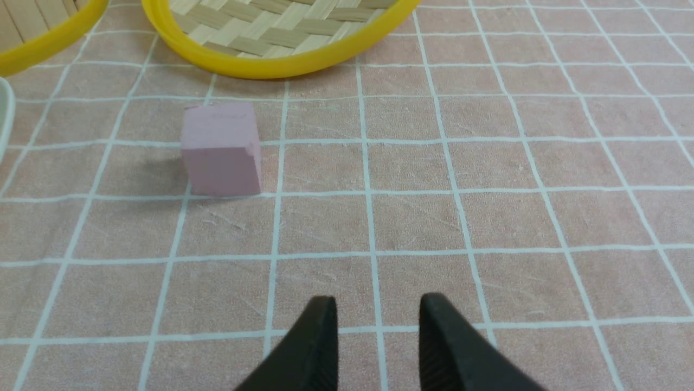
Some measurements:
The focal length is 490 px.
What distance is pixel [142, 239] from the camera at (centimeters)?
About 24.2 centimetres
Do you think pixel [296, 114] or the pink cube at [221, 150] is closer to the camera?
The pink cube at [221, 150]
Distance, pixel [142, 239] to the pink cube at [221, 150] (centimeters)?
About 5.9 centimetres
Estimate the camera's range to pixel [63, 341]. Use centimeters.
About 20.7 centimetres
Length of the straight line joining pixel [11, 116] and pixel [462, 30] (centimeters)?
About 29.9 centimetres
